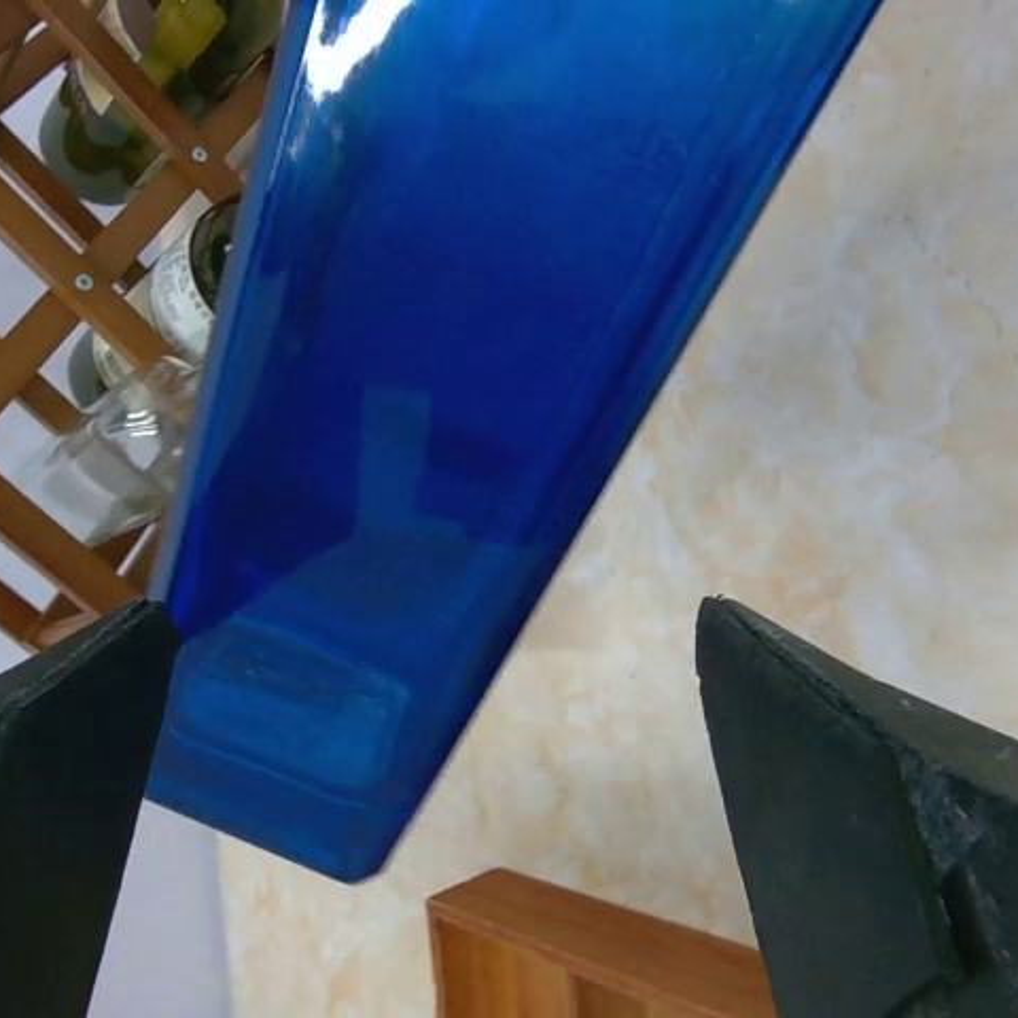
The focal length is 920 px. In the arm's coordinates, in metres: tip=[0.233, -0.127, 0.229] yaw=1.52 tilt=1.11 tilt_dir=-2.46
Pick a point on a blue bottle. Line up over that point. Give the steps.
Blue bottle: at (524, 149)
Where the gripper would land: (430, 627)
Offset right in the picture ≈ 0.033 m
Offset up in the picture ≈ 0.067 m
Picture right, in the arm's axes = (cos(yaw), sin(yaw)) = (cos(1.52), sin(1.52)) = (0.051, 0.999)
Picture up, in the arm's axes = (-sin(yaw), cos(yaw)) = (-0.999, 0.051)
Move = offset right × picture right + offset up × picture up = 0.033 × (0.051, 0.999) + 0.067 × (-0.999, 0.051) = (-0.065, 0.036) m
New position = tip + move = (0.233, -0.127) + (-0.065, 0.036) = (0.168, -0.091) m
Length of the move = √((-0.065)² + 0.036²) = 0.074 m
Lined up to begin with (within 0.02 m)? 0.074 ≥ 0.02, so no
